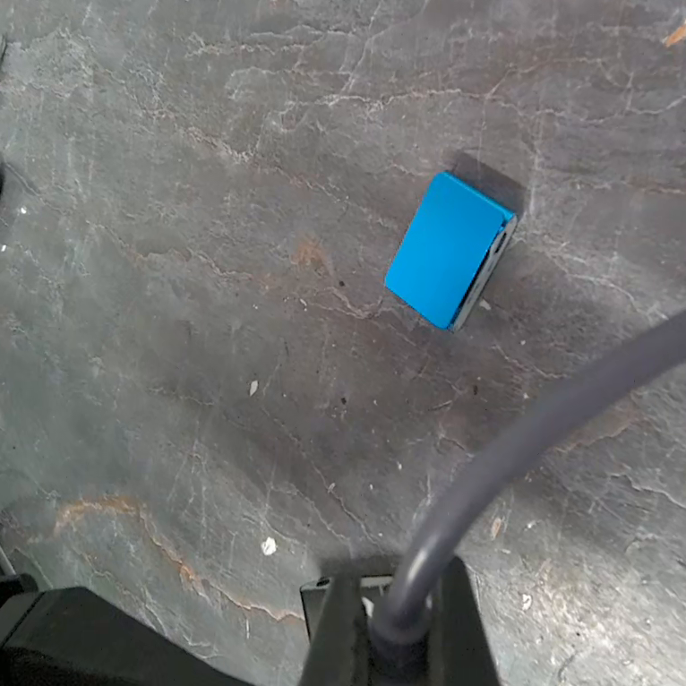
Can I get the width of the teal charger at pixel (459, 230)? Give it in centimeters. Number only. 3.0
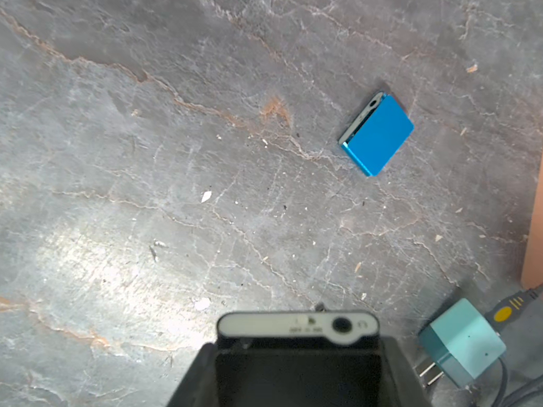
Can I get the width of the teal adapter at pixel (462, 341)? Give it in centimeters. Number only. 4.6
